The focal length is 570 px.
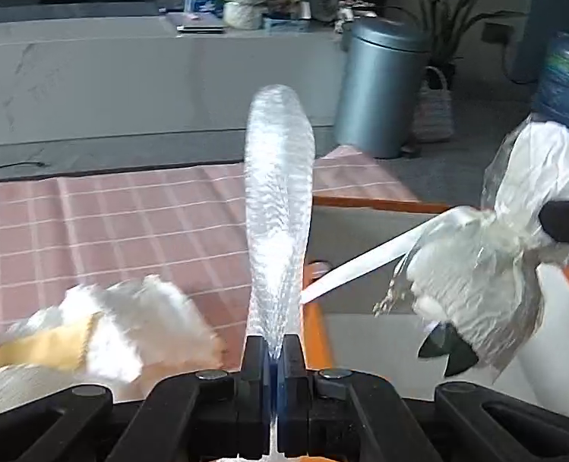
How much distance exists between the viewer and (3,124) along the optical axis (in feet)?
4.791

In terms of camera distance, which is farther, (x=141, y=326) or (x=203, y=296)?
(x=203, y=296)

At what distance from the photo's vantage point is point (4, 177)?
1.387m

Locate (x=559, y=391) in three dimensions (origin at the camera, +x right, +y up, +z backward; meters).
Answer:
(0.217, -0.129, -0.399)

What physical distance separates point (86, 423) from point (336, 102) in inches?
72.77

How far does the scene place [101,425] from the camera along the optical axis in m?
0.089

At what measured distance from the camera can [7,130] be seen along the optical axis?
1.477 metres

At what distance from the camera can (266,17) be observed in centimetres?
171.8

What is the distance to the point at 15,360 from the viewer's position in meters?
0.366

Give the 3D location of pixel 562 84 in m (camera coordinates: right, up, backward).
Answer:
(1.267, 0.658, -2.301)

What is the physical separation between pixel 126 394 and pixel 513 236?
10.11 inches

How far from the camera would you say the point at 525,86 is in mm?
2488

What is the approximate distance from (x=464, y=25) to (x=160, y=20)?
1.067 m

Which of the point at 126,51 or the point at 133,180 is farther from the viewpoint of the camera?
the point at 126,51

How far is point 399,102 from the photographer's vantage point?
166.4cm

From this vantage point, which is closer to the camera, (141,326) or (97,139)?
(141,326)

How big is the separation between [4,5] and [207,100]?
72.3 centimetres

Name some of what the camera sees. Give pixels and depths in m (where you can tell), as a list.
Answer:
- clear bubble-wrap sheet (276, 202)
- grey bin (383, 88): 1.631 m
- long TV console (48, 73): 1.438 m
